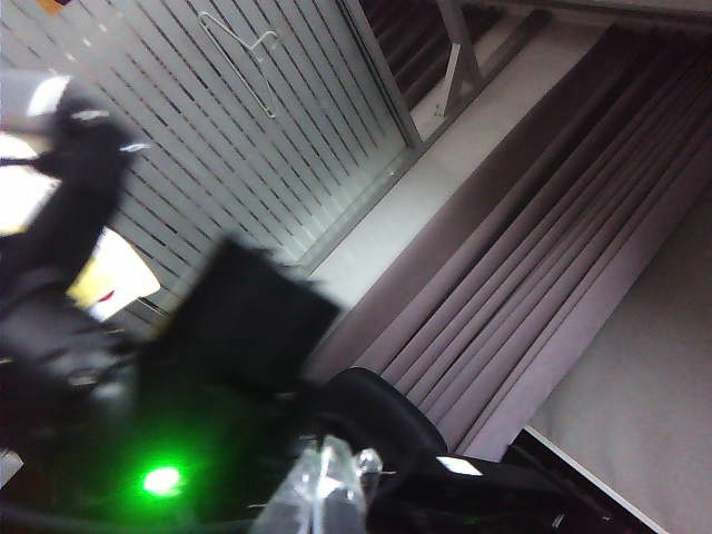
Query: Could you tell me whether the green light would fit into a gap 3 centimetres wide? Reply YES or NO.
Result: YES.
